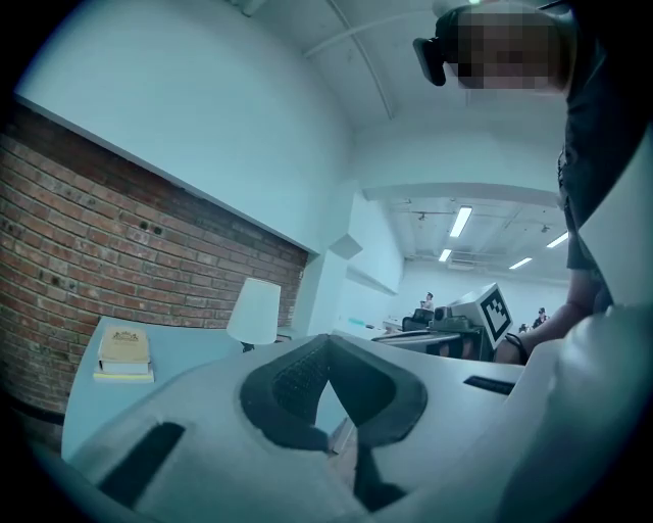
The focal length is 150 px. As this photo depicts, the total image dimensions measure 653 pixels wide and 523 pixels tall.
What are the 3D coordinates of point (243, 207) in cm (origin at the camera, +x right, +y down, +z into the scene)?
(-44.1, -26.9, 73.7)

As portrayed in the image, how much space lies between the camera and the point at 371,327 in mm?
1970

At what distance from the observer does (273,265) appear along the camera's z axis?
109.9 centimetres

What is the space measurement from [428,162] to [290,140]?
1189 mm

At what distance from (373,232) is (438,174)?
4.753ft

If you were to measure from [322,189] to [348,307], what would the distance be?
1795 mm

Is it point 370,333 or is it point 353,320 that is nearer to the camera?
point 370,333

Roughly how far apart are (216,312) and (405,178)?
175.3 cm

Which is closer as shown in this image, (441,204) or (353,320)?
(353,320)

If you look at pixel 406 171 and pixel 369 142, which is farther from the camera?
pixel 369 142

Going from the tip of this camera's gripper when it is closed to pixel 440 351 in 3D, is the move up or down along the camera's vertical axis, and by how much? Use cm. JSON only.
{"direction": "down", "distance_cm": 5.4}

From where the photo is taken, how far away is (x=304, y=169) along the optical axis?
1074 mm

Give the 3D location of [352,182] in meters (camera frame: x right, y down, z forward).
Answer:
(0.243, -0.724, 1.365)

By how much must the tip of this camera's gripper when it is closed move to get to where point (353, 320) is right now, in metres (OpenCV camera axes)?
(0.369, 0.818, 1.962)

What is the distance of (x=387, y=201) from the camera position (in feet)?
9.469

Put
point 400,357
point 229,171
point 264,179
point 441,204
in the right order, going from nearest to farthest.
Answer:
point 400,357
point 229,171
point 264,179
point 441,204

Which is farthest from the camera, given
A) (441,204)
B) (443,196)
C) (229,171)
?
(441,204)

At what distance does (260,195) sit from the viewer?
81.2 centimetres

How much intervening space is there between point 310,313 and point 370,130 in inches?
86.79

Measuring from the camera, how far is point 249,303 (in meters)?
0.418

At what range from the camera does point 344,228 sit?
1.264 meters

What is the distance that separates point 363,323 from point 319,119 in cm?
243.2

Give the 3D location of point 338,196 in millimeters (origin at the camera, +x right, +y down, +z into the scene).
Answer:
(107, -582, 1386)

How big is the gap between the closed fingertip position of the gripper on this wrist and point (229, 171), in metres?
0.881

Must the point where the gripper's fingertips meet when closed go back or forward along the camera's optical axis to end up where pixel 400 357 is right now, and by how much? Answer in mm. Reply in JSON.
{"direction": "back", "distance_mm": 39}

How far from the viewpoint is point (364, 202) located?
1506mm

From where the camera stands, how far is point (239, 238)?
0.862 m
